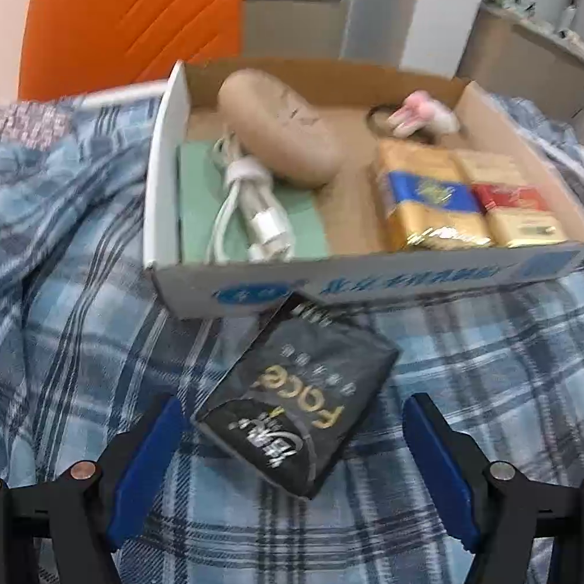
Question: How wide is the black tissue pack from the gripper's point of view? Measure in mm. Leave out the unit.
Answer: 45

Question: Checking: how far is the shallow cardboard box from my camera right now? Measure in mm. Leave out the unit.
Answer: 243

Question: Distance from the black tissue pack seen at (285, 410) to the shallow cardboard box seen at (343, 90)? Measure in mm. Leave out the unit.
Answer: 242

